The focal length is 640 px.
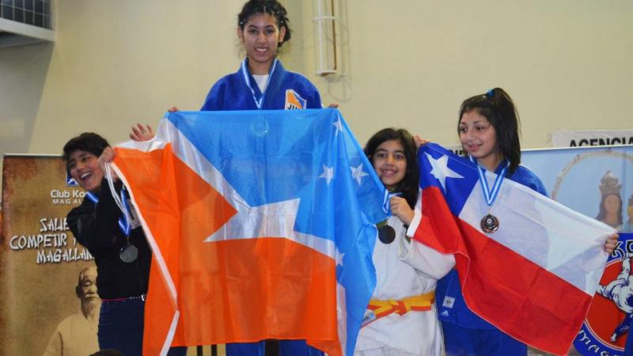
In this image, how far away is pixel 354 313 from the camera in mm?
2445

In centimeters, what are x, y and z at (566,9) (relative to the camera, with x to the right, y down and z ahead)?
(192, -130, 493)

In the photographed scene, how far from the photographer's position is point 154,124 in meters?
6.16

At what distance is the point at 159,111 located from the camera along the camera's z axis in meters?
6.11

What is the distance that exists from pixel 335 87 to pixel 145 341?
3787mm

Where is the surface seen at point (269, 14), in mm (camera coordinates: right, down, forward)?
(-216, -750, 2945)

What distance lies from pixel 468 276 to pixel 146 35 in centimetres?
446

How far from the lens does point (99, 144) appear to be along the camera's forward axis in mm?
2939

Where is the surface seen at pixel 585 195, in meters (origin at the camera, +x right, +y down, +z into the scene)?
(1.72, 0.11, 4.10)

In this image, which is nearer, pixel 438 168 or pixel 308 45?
pixel 438 168

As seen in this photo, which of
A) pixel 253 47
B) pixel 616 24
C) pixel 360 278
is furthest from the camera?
pixel 616 24

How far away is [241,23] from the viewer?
301cm

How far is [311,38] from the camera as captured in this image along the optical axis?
19.2 feet

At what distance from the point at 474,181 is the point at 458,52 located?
273 centimetres

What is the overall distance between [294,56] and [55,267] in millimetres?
2718

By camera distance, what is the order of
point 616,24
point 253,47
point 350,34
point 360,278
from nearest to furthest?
point 360,278 → point 253,47 → point 616,24 → point 350,34

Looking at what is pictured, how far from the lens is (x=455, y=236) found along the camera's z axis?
8.86 ft

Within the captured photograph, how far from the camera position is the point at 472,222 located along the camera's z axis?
2766mm

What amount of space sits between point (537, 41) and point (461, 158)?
8.60ft

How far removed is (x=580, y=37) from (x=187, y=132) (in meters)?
3.54

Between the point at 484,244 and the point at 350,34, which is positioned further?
the point at 350,34

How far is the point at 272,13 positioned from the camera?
2.97 metres
